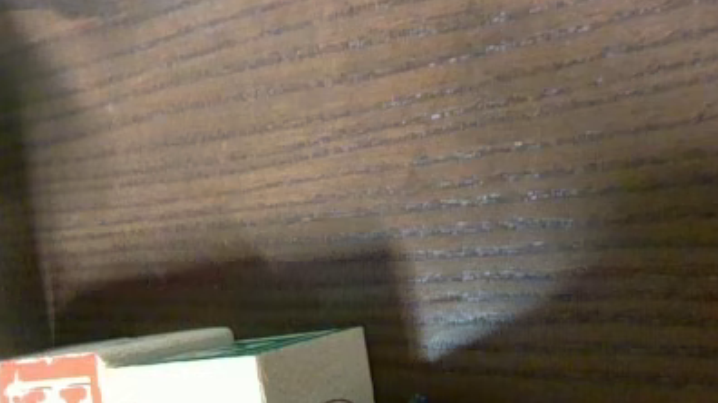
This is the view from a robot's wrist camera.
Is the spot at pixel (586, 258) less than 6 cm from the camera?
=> no
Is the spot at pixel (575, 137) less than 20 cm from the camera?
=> yes
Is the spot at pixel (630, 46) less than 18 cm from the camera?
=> yes
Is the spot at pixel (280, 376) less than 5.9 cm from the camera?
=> no
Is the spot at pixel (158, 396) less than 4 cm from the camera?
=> no
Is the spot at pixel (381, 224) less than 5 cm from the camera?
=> no
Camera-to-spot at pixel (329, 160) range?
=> 10.7 cm
